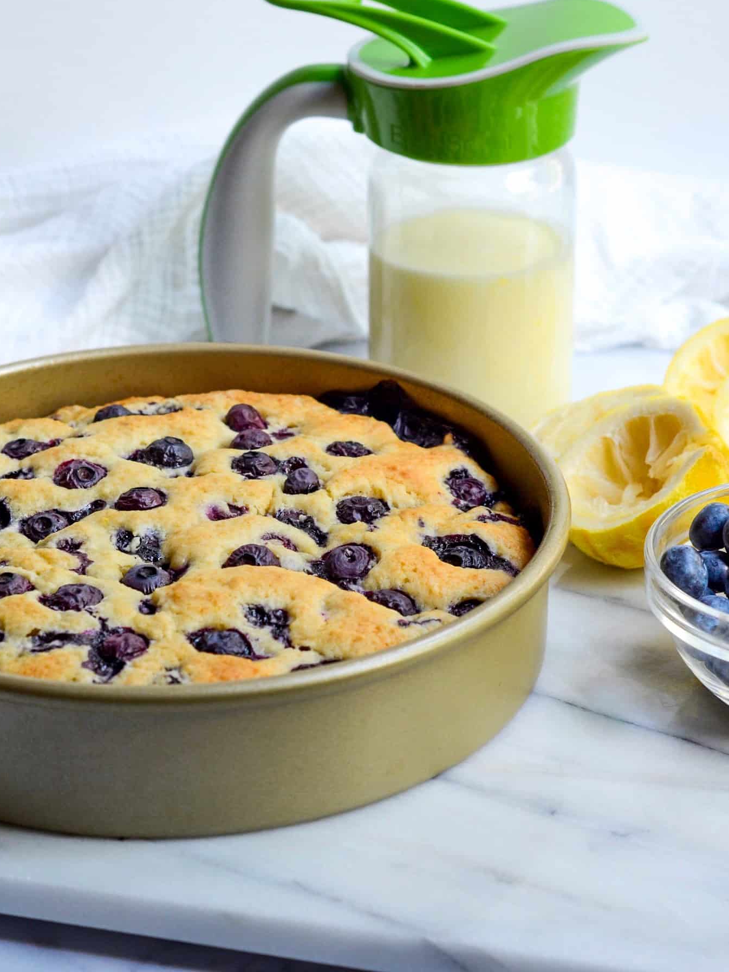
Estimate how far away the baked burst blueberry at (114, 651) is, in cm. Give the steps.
Edges: (95, 676), (144, 635)
Actual span ≈ 2.0 cm
Span in pixels = √((144 - 95)² + (676 - 635)²) = 64 px
Focal length ≈ 3280 px
Depth = focal length · actual span / span in pixels = 3280 · 2.0 / 64 = 102.5 cm
